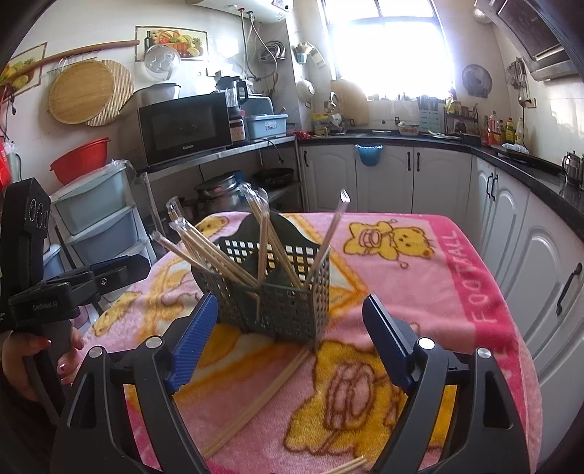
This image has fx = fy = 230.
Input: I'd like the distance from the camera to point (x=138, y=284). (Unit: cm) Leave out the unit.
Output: 45.3
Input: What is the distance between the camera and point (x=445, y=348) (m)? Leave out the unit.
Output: 0.219
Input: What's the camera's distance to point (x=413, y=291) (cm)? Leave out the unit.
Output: 32.9
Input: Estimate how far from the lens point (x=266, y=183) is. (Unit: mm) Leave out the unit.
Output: 1466
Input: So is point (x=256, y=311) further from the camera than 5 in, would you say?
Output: Yes
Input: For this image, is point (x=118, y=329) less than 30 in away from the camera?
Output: Yes
